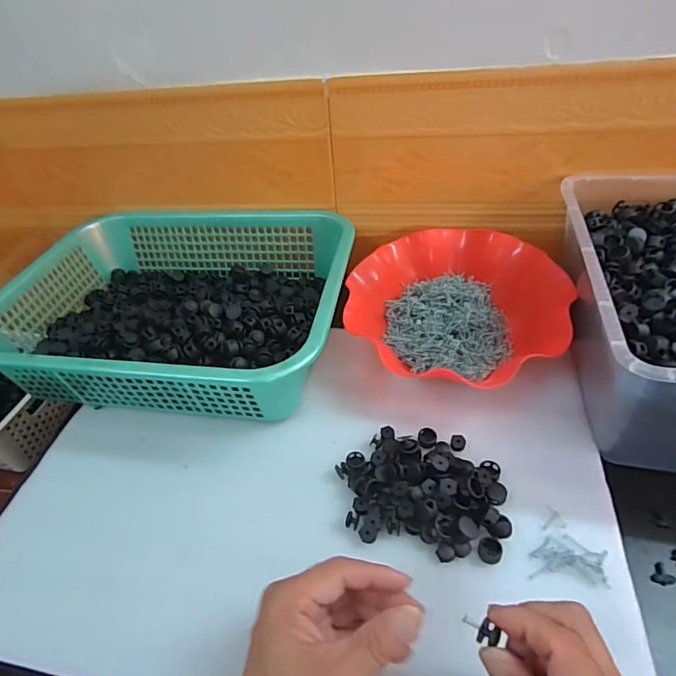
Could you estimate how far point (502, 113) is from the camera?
1.641 ft

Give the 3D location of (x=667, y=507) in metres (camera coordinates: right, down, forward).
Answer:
(0.263, 0.135, 0.393)

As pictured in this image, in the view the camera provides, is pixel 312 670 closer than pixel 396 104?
Yes

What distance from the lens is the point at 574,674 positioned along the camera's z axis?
0.233 meters

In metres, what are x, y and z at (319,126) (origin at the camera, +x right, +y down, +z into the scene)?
(-0.023, -0.246, 0.531)

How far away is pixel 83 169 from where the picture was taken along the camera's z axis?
0.622 meters

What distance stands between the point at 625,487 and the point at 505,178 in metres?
0.342

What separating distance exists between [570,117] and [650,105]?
0.236 ft

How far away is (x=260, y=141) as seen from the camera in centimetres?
55.7

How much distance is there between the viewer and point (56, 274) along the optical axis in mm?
583

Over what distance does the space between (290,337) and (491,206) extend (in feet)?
1.003

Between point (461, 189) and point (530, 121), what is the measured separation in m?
0.100

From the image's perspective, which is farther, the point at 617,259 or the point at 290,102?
the point at 290,102

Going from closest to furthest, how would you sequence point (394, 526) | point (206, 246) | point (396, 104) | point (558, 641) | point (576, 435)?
point (558, 641)
point (394, 526)
point (576, 435)
point (396, 104)
point (206, 246)

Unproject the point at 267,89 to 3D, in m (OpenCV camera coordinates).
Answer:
(-0.079, -0.278, 0.508)

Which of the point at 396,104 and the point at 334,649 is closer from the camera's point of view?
the point at 334,649

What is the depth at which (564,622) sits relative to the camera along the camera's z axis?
25.9 cm

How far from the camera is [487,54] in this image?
0.894m

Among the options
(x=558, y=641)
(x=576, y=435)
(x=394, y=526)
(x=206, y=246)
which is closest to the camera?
(x=558, y=641)

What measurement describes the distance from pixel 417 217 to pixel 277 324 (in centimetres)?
25.3

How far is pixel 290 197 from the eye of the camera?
609 millimetres

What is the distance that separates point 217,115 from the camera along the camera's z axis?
1.786ft

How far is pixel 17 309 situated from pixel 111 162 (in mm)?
236
